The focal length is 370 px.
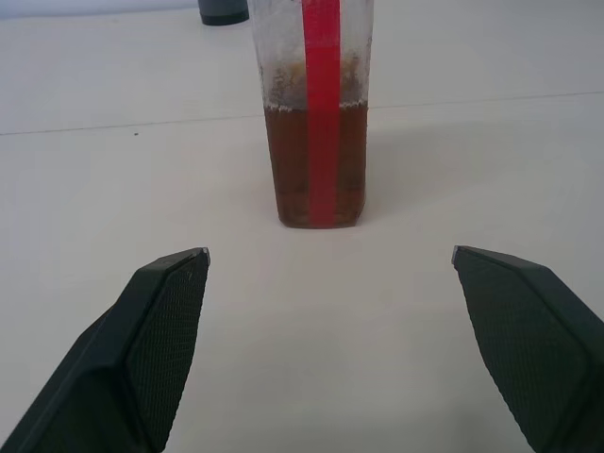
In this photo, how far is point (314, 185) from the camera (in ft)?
0.57

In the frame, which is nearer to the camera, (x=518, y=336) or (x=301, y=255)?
(x=518, y=336)

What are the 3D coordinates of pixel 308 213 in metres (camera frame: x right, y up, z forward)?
(0.003, 0.007, 0.184)

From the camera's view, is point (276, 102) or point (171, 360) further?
point (276, 102)

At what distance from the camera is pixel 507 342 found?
0.252 feet

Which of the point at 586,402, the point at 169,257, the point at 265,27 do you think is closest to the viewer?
the point at 586,402

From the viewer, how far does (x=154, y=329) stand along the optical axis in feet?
0.22

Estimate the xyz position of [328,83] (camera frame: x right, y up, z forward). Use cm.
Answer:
(1.1, 5.9, 15.1)

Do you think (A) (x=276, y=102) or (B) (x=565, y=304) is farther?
(A) (x=276, y=102)

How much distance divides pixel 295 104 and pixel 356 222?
70 mm

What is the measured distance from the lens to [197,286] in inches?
3.66

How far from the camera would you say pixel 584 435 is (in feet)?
0.20

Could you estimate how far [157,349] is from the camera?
0.219 ft

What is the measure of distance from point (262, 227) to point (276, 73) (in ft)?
0.26

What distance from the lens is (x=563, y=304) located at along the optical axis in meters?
0.07

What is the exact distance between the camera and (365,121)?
166 mm

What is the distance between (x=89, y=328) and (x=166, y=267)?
0.02 meters

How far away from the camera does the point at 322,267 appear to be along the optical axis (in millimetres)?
174

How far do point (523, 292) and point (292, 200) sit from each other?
0.398ft

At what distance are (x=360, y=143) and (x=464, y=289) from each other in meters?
0.09

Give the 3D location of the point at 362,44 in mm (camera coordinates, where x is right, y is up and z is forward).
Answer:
(24, 73, 145)

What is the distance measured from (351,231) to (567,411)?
0.13 m

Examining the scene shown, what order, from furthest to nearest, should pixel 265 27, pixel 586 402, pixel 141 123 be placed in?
pixel 141 123 → pixel 265 27 → pixel 586 402
